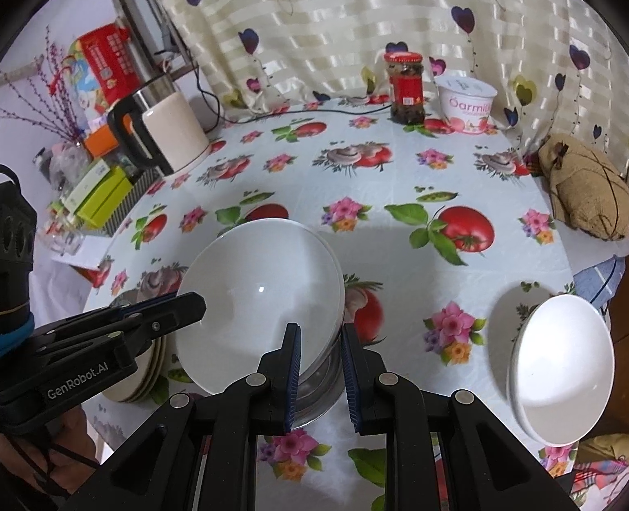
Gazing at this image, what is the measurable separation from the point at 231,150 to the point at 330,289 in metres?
0.462

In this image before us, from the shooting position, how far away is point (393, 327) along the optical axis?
7.87 inches

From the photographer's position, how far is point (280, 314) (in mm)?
165

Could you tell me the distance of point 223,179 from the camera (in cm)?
41.1

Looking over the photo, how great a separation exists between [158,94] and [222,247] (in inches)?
18.38

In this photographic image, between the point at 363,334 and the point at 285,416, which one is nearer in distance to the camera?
the point at 285,416

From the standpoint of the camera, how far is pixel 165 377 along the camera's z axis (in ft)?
0.721

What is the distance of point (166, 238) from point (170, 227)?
0.077ft

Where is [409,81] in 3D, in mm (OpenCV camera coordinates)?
(151, -283, 314)

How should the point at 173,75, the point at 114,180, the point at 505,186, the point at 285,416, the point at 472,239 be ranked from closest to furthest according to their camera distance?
1. the point at 285,416
2. the point at 472,239
3. the point at 505,186
4. the point at 114,180
5. the point at 173,75

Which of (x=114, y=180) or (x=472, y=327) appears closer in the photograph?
(x=472, y=327)

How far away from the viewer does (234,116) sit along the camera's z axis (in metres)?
0.569

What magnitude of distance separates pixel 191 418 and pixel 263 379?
1.10 inches

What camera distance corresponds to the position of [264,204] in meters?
0.337

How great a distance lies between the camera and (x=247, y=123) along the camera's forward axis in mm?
562

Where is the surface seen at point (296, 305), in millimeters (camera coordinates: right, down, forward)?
(-11, 32, 159)

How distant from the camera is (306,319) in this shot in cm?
15.0

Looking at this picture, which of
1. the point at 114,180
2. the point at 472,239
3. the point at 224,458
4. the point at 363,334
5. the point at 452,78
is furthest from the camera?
the point at 114,180

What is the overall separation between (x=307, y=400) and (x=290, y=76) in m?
0.587

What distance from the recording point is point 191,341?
142 millimetres

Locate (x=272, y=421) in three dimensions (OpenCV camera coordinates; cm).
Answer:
(-1.2, 4.8, 6.1)

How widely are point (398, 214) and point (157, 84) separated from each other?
523 millimetres
